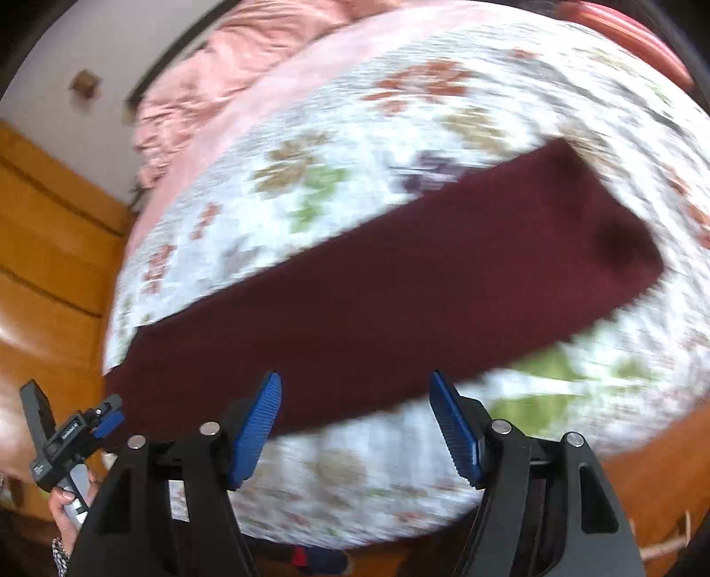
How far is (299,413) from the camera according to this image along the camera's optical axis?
7.61 inches

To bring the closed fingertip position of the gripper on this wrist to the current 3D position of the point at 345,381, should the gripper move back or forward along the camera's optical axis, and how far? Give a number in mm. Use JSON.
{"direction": "forward", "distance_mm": 55}

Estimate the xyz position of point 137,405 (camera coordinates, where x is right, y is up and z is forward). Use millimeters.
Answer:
(-392, -184, 347)

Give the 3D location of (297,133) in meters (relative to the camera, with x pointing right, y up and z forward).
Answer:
(-0.091, 0.265, 0.362)

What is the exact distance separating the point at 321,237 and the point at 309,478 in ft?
0.69

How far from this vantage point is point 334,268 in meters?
0.23

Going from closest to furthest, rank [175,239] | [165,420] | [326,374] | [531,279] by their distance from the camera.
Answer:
[531,279], [326,374], [165,420], [175,239]

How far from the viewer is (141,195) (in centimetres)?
139.6

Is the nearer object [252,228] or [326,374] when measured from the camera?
[326,374]

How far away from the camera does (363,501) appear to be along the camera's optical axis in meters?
0.15

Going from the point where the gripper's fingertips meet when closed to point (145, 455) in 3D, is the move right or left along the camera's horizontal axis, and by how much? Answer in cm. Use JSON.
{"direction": "left", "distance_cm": 6.3}

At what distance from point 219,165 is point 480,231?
1.821 ft

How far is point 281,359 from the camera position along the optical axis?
21.9 centimetres

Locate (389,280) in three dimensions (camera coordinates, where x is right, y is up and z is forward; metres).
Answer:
(0.025, 0.016, 0.194)

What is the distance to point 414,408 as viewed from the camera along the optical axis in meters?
0.16

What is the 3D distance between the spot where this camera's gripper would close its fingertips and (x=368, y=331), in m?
0.06

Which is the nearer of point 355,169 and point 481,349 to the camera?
point 481,349

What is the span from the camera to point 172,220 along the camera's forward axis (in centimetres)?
53.2

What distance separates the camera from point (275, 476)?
18.7cm

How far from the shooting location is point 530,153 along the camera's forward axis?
16.9cm

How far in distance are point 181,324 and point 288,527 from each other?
295 mm

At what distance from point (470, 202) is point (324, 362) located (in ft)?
0.54

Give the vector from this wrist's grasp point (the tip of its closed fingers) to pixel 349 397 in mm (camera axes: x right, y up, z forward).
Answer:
(-5, -29, 50)

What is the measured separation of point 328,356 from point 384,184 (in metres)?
0.16

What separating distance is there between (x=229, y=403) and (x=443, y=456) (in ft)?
0.67

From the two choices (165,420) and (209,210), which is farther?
(209,210)

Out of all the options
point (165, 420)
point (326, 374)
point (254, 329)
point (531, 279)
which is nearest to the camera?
point (531, 279)
